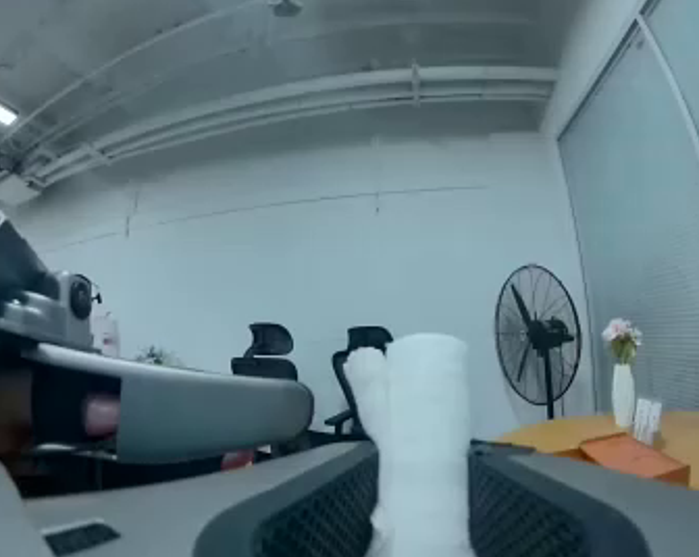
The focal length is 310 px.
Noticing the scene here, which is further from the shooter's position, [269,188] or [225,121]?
[269,188]

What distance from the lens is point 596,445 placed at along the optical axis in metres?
0.553

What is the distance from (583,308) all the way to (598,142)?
1081 mm

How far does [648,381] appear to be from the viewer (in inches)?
40.88

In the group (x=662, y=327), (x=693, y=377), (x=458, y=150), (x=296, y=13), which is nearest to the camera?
(x=693, y=377)

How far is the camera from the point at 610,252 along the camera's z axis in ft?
4.478

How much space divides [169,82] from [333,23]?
1738 millimetres

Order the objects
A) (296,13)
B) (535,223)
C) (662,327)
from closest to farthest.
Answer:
(662,327) < (296,13) < (535,223)

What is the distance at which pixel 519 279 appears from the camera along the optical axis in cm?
167.3

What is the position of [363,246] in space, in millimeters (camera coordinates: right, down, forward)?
(98, -244, 2375)

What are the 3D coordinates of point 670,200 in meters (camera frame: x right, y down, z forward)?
(1.294, -0.342, 0.853)

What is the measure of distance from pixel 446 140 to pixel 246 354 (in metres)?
2.159

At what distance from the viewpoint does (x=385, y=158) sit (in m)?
2.464

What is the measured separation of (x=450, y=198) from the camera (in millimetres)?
2271

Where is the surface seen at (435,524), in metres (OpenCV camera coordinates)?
(0.025, 0.083, 0.086)

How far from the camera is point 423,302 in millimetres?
2189

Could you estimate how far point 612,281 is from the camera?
135.7cm

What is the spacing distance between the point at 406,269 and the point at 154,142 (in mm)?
2465

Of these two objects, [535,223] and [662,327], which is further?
[535,223]

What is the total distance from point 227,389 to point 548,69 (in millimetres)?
2573

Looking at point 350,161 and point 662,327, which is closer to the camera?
point 662,327

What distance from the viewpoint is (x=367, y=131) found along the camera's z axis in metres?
2.553

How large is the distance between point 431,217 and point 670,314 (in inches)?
66.53
